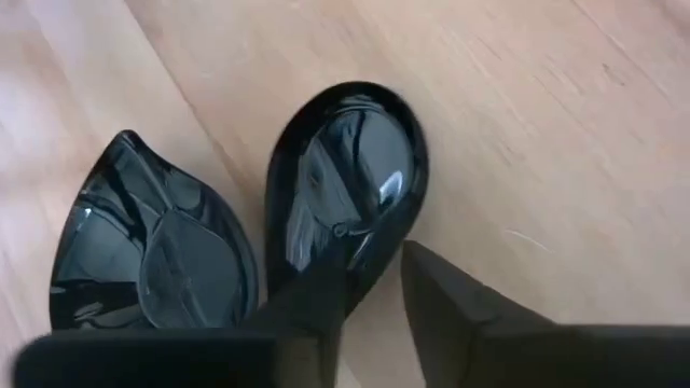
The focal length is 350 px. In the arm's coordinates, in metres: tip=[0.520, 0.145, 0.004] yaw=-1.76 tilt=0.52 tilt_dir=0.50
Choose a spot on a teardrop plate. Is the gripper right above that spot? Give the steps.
Teardrop plate: pixel (350, 184)
Where the gripper would land: (375, 255)
Offset right in the picture ≈ -0.004 m
Offset up in the picture ≈ 0.022 m
Picture right, in the arm's axes = (cos(yaw), sin(yaw)) = (cos(-1.76), sin(-1.76)) = (-0.188, -0.982)
Picture up, in the arm's axes = (-sin(yaw), cos(yaw)) = (0.982, -0.188)
Move = offset right × picture right + offset up × picture up = -0.004 × (-0.188, -0.982) + 0.022 × (0.982, -0.188) = (0.022, 0.000) m
Goal = tip + move = (0.520, 0.145) + (0.022, 0.000) = (0.542, 0.145) m
Distance to move = √(0.022² + 0.000²) = 0.022 m
Lined up (within 0.02 m)? 0.022 ≥ 0.02, so no
